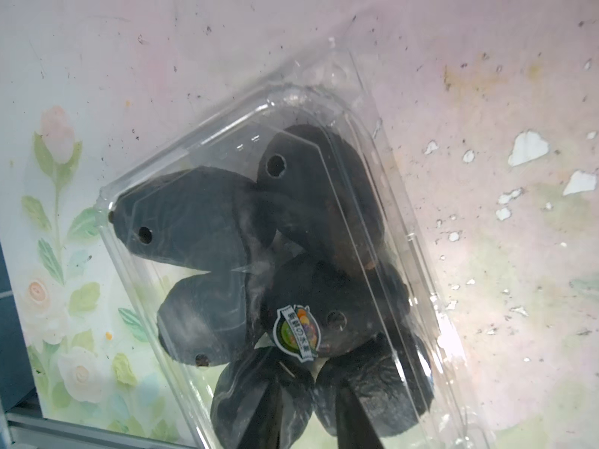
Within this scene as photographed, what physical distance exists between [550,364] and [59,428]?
48.7 cm

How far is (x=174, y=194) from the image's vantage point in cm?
11.8

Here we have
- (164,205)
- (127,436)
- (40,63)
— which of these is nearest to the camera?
(164,205)

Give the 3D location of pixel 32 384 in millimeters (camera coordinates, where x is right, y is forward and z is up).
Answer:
(-351, 331, -196)

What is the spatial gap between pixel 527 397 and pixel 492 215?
0.122 m

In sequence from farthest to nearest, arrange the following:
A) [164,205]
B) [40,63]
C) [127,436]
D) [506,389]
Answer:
[127,436]
[40,63]
[506,389]
[164,205]

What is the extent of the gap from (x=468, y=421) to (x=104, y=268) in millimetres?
333

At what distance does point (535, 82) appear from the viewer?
14.5cm

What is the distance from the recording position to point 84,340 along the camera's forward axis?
263 mm

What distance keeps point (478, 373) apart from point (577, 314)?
0.070 meters

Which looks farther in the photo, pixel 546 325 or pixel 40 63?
pixel 40 63

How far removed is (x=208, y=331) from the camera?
124 mm

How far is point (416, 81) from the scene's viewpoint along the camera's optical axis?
160mm

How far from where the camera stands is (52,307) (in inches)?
10.56

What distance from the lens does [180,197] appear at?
0.118 m

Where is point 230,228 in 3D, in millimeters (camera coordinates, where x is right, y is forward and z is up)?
(-31, 115, -2)

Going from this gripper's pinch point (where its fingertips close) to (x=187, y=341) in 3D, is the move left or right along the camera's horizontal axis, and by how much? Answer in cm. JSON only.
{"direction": "left", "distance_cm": 6.0}

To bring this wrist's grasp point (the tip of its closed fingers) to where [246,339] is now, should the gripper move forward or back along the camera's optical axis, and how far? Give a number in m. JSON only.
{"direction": "forward", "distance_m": 0.030}

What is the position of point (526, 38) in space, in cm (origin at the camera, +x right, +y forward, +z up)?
(12.8, 14.4, 9.8)

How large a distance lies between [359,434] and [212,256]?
8.7cm

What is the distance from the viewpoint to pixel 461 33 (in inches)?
5.96

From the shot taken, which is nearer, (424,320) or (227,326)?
(227,326)

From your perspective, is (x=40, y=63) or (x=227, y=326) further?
(x=40, y=63)

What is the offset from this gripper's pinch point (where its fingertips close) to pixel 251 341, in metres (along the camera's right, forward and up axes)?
(-0.027, 0.033, 0.001)

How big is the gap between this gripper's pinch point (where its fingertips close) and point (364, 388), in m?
0.046

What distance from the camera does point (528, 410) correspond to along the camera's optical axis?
6.39 inches
